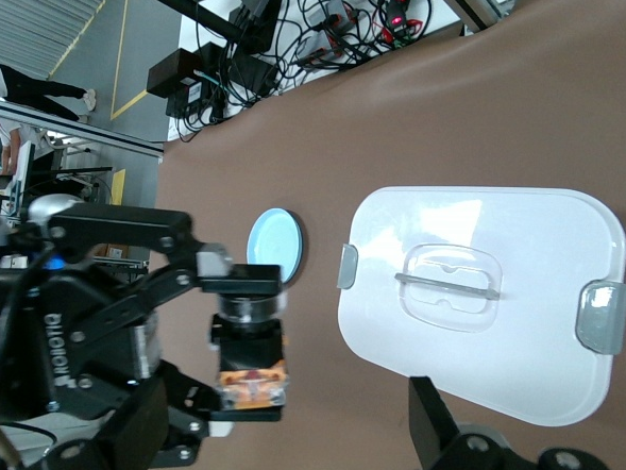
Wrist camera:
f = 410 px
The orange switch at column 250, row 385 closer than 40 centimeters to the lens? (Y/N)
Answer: Y
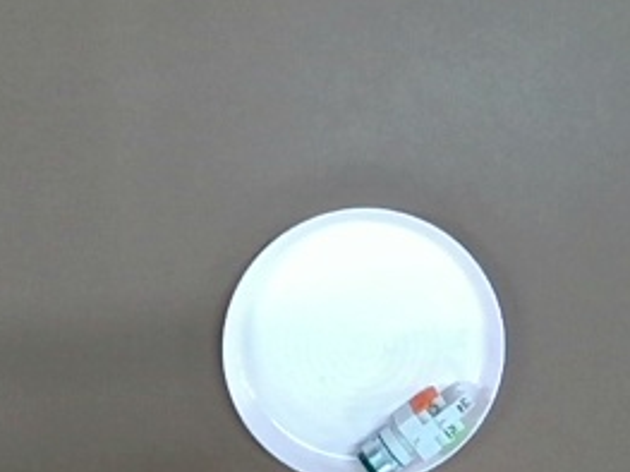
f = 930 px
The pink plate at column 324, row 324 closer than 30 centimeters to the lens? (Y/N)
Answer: N
